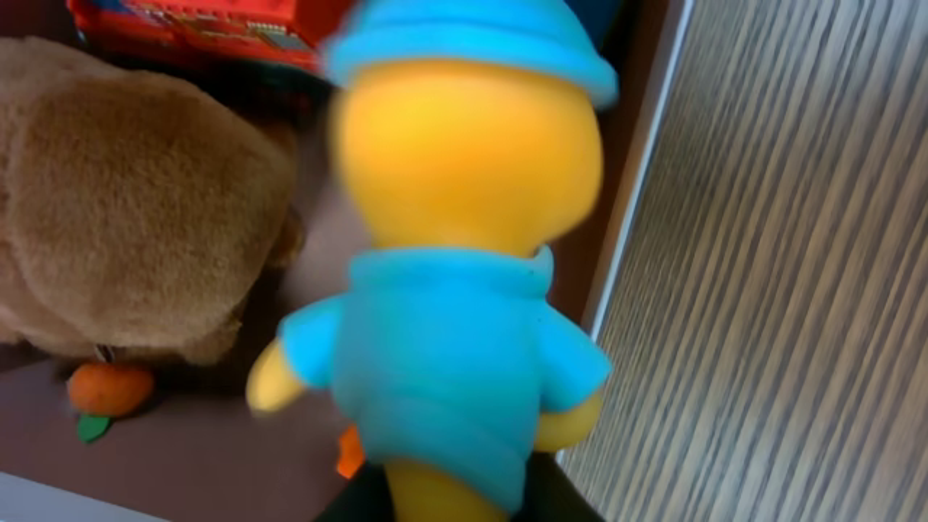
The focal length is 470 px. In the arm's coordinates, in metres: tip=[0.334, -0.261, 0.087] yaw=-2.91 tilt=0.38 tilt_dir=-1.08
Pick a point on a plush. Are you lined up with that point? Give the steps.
Plush: pixel (150, 224)
Where the gripper would land: (459, 428)
Gap right in the picture ≈ -0.085 m
Gap up in the picture ≈ 0.041 m
Picture right, in the arm's axes = (cos(yaw), sin(yaw)) = (cos(-2.91), sin(-2.91)) = (-0.973, -0.230)
Picture up, in the arm's axes = (-sin(yaw), cos(yaw)) = (0.230, -0.973)
Move = gap right × picture right + gap up × picture up = -0.085 × (-0.973, -0.230) + 0.041 × (0.230, -0.973) = (0.092, -0.020) m
New position = tip + move = (0.334, -0.261) + (0.092, -0.020) = (0.426, -0.281) m
Distance to move = √(0.092² + (-0.020)²) = 0.094 m
Lined up (within 0.02 m)? 0.094 ≥ 0.02, so no
